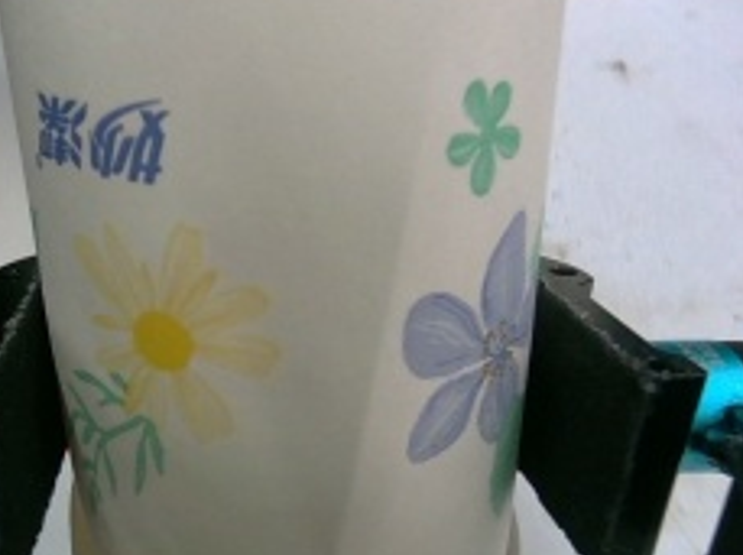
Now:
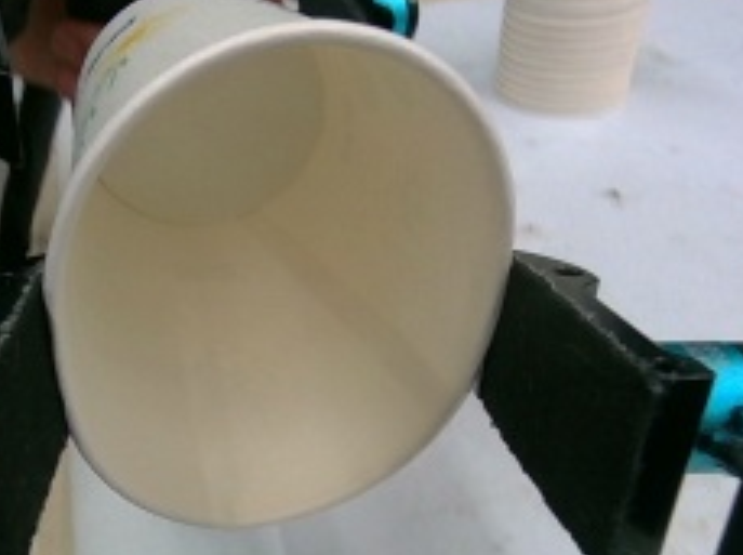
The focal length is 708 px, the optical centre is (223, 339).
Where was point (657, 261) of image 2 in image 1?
[662, 151]
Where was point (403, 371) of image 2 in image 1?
[405, 346]
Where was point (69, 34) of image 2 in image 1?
out of view
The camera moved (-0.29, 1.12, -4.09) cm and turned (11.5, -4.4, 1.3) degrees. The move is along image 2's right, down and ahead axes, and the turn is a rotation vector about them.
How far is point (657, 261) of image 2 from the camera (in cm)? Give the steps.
Same point in image 1: (662, 151)
Lens distortion: small
With the camera's turn undone = (662, 151) rotated by (-11.5, 4.4, -1.3) degrees = (721, 281)
Shift in x = 721 - 657 = 64 px
Pixels from centre = 721 - 223 = 498 px
Depth = (focal length · move right - pixels from centre · move ahead) / shift = (708 · (-0.29) - 498 · (-4.09)) / 64 = (-205.32 - (-2036.82)) / 64 = 1831.5 / 64 = 28.6 cm
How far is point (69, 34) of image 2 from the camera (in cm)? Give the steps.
Same point in image 1: out of view, so can't triangulate
Depth by eye ≈ 22.8 cm
